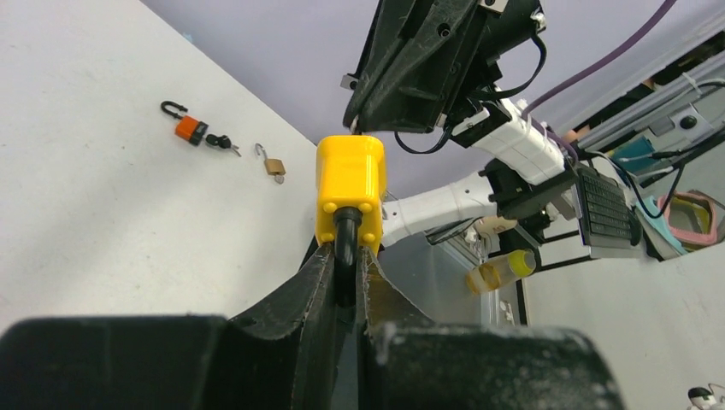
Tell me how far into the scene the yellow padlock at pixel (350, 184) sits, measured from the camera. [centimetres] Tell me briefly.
It's about 13.6 centimetres away.
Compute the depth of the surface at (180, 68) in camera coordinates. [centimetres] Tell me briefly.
Approximately 70.5 centimetres.
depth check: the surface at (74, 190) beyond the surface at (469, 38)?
yes
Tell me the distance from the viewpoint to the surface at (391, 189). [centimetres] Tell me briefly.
That's 96.2 centimetres.
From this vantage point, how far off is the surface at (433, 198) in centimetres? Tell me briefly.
I'd say 59.6 centimetres.
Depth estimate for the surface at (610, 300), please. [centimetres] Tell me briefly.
Roughly 229.4 centimetres from the viewpoint.
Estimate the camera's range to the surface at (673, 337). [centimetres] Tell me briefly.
Depth: 194.9 centimetres.
